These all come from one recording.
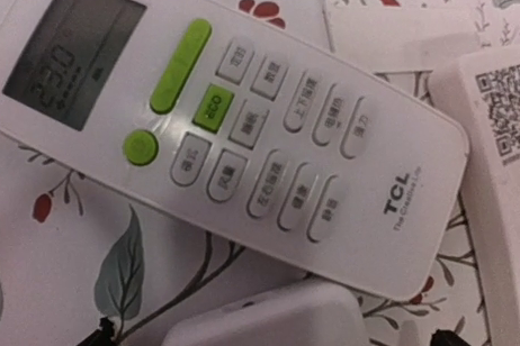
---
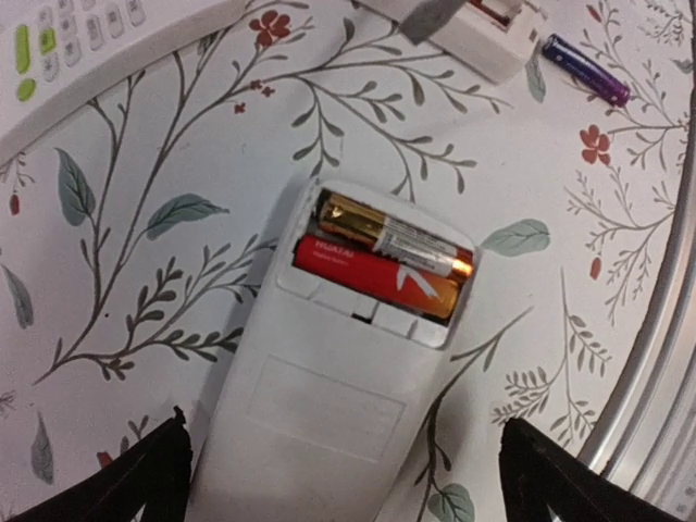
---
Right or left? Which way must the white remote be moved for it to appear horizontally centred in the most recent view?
right
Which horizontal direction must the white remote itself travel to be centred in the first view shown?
right
